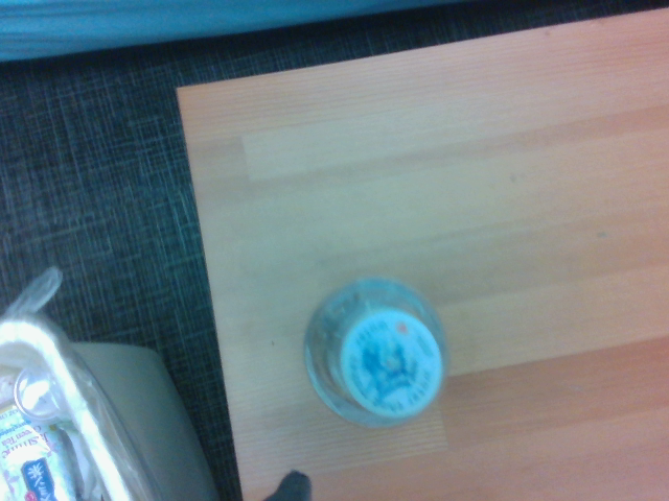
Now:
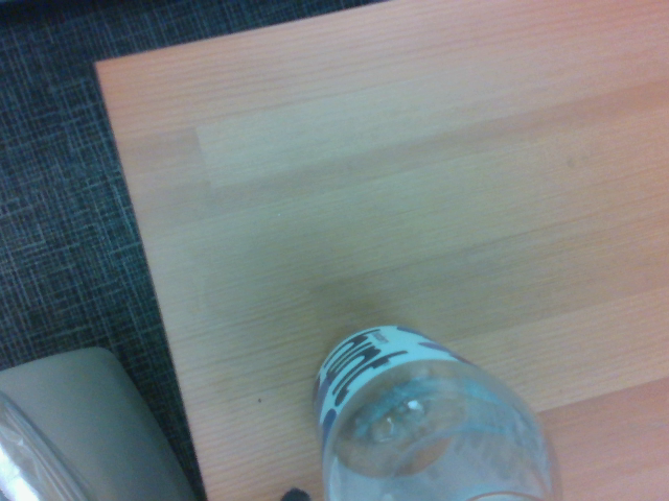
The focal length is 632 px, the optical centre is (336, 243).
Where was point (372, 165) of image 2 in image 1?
[368, 173]
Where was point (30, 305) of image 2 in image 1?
[94, 307]
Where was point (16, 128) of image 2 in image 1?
[98, 155]
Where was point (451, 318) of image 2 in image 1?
[420, 291]
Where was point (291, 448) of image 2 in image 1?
[292, 378]
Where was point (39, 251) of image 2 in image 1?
[106, 259]
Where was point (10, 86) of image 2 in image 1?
[97, 119]
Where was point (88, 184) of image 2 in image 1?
[153, 204]
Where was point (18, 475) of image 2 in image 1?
[85, 407]
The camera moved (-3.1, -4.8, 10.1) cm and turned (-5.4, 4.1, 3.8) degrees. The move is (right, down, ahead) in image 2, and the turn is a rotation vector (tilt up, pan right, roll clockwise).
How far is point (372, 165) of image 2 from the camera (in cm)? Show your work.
In image 1: (368, 173)
Lens distortion: small
With the camera's turn undone = (368, 173) rotated by (5.4, -4.1, -3.8) degrees = (316, 111)
Parallax in x = 316 - 372 = -56 px
Pixels from centre = 316 - 336 = -20 px
Depth = (focal length * move right - pixels from centre * move ahead) / parallax = (632 * (-3.1) - (-20) * 10.1) / (-56) = (-1959.2 - (-202)) / (-56) = -1757.2 / (-56) = 31.4 cm
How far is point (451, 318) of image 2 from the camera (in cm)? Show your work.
In image 1: (420, 291)
Lens distortion: small
With the camera's turn undone = (420, 291) rotated by (5.4, -4.1, -3.8) degrees = (375, 227)
Parallax in y = 227 - 318 = -91 px
Pixels from centre = 227 - 243 = -16 px
Depth = (focal length * move down - pixels from centre * move ahead) / parallax = (632 * (-4.8) - (-16) * 10.1) / (-91) = (-3033.6 - (-161.6)) / (-91) = -2872 / (-91) = 31.6 cm
